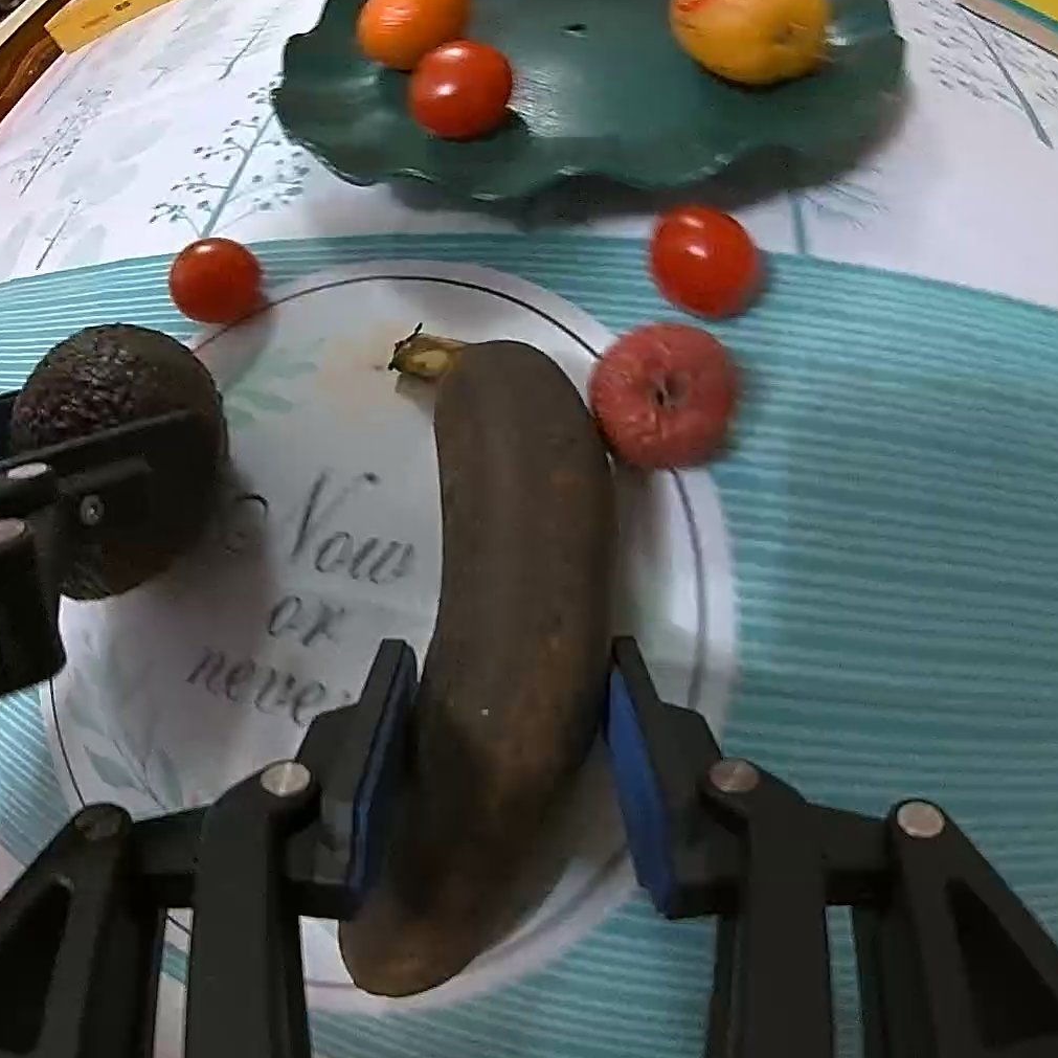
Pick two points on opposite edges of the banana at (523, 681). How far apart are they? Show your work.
True span ≈ 3.3 cm
Edges: (423, 664), (604, 696)
Span in the image = sqrt((604 - 423)^2 + (696 - 664)^2) = 184 px
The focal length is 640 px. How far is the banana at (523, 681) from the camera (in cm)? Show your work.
Depth = focal length * true span / span in the image = 640 * 3.3 / 184 = 11.5 cm
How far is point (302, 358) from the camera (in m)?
0.18
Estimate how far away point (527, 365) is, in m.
0.13
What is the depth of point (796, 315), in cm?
14.8
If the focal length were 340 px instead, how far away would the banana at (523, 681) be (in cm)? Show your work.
Depth = focal length * true span / span in the image = 340 * 3.3 / 184 = 6.1 cm
